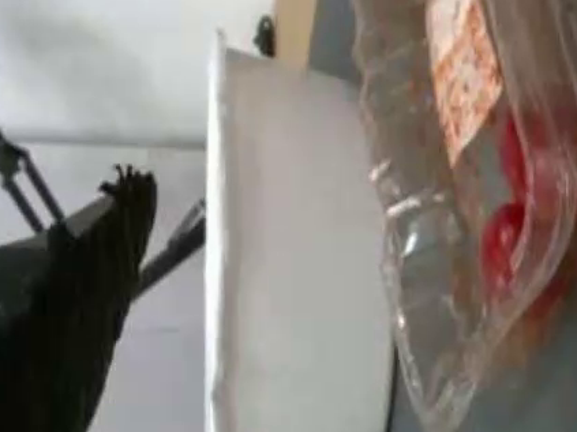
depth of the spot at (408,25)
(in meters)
Looks like 0.275 m.
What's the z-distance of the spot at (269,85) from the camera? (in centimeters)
The depth is 35.6 cm.
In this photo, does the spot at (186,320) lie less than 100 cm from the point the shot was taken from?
no
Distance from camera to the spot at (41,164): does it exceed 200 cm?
no
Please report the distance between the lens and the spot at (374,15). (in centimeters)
Looks like 28.1 cm.
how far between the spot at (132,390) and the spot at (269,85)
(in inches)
The distance is about 40.4 in.
